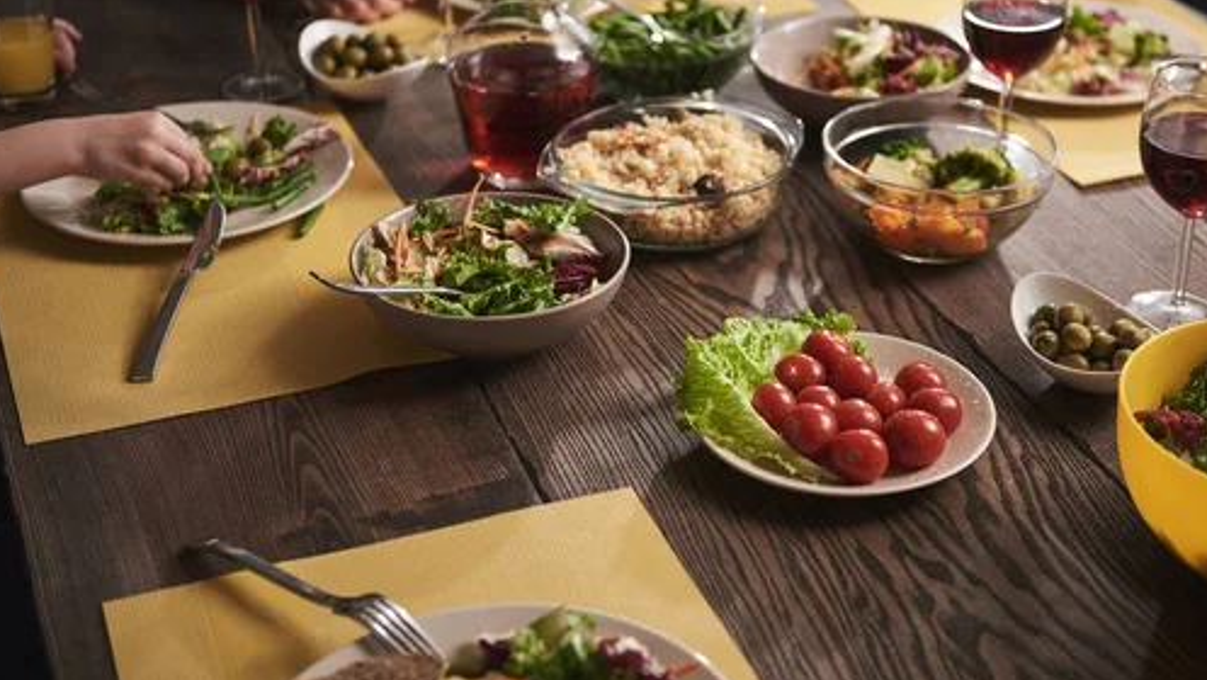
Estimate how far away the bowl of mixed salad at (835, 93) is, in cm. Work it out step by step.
Endpoints: (764, 89), (957, 41)
Actual size ≈ 24.1 cm
Size in pixels = sqrt((957 - 764)^2 + (89 - 41)^2) = 199 px
Focal length ≈ 1620 px
Depth = focal length * actual size / size in pixels = 1620 * 24.1 / 199 = 196.2 cm
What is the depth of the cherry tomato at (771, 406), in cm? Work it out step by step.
Endpoints: (756, 386), (787, 416)
Actual size ≈ 3.5 cm
Size in pixels = sqrt((787 - 756)^2 + (416 - 386)^2) = 43 px
Depth = focal length * actual size / size in pixels = 1620 * 3.5 / 43 = 131.9 cm
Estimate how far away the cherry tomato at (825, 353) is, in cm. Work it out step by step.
Endpoints: (809, 333), (845, 361)
Actual size ≈ 3.9 cm
Size in pixels = sqrt((845 - 809)^2 + (361 - 333)^2) = 46 px
Depth = focal length * actual size / size in pixels = 1620 * 3.9 / 46 = 137.3 cm
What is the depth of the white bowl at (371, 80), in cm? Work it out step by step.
Endpoints: (300, 32), (431, 64)
Actual size ≈ 16.5 cm
Size in pixels = sqrt((431 - 300)^2 + (64 - 32)^2) = 135 px
Depth = focal length * actual size / size in pixels = 1620 * 16.5 / 135 = 198.0 cm
